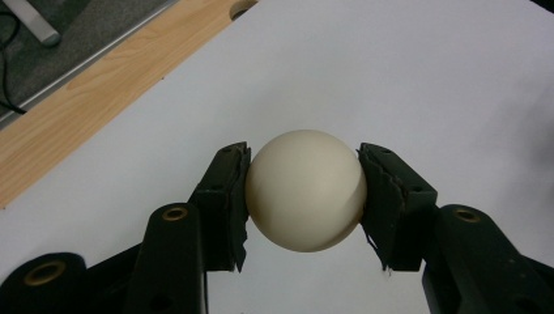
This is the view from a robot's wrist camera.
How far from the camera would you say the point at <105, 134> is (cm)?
Roughly 30 centimetres.
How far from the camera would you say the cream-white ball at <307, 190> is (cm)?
Roughly 8 centimetres.
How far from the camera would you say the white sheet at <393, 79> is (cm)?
Roughly 33 centimetres.
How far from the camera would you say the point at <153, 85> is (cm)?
Roughly 32 centimetres.
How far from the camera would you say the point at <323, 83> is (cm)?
Roughly 33 centimetres.
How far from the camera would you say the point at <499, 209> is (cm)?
Roughly 28 centimetres.
